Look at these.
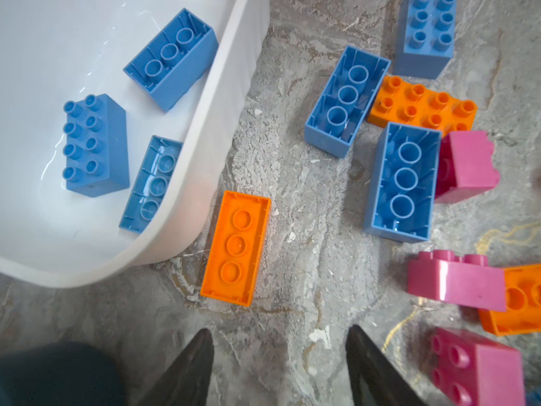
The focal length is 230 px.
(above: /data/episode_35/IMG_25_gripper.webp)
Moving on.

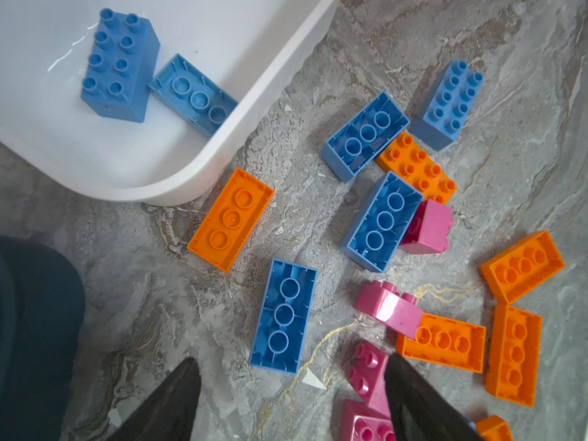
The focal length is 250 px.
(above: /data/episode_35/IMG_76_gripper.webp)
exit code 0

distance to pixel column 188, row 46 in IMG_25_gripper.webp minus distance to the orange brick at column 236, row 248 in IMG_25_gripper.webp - 0.028 m
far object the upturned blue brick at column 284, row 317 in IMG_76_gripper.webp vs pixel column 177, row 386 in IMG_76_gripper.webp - the upturned blue brick at column 284, row 317 in IMG_76_gripper.webp
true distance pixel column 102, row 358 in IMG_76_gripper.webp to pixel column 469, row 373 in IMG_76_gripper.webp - 0.269 m
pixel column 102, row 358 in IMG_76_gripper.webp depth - 0.159 m
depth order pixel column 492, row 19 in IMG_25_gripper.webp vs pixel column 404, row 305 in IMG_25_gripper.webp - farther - pixel column 492, row 19 in IMG_25_gripper.webp
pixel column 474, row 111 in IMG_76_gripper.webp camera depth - 0.232 m
